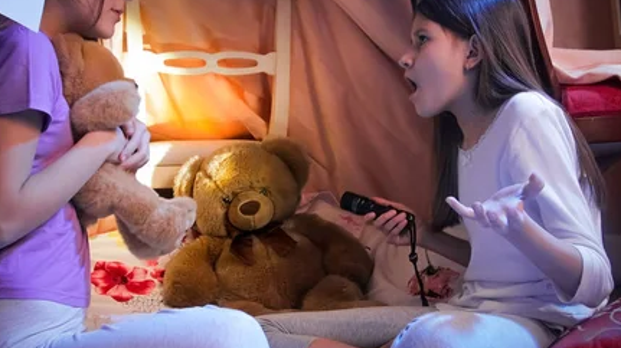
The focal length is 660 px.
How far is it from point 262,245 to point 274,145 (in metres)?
0.21

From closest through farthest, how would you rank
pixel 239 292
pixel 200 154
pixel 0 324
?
pixel 0 324
pixel 239 292
pixel 200 154

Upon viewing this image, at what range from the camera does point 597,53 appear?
1142 millimetres

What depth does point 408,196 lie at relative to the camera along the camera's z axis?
1.57m

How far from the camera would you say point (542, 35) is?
977 millimetres

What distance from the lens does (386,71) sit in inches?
61.8

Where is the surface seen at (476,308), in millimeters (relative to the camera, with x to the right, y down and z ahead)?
(204, 166, 832)

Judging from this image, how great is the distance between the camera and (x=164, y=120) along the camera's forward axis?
5.42 ft

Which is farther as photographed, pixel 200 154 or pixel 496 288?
pixel 200 154

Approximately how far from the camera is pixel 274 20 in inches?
66.3

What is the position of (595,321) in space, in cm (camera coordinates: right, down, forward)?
(31, 16, 75)

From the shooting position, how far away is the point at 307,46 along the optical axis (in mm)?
1665

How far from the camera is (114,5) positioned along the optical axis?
29.4 inches

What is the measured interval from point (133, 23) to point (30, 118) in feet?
3.44

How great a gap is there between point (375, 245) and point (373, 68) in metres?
0.46

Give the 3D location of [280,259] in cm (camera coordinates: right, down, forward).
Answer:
(-6, 16, 123)

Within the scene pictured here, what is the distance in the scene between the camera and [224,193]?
4.10ft

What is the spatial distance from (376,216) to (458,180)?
0.13m

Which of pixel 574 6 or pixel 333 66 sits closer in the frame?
pixel 333 66

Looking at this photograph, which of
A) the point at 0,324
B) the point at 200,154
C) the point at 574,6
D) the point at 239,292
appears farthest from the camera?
the point at 574,6

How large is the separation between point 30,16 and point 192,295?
75 centimetres

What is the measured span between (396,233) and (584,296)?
0.93 ft

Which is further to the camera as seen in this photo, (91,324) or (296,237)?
(296,237)
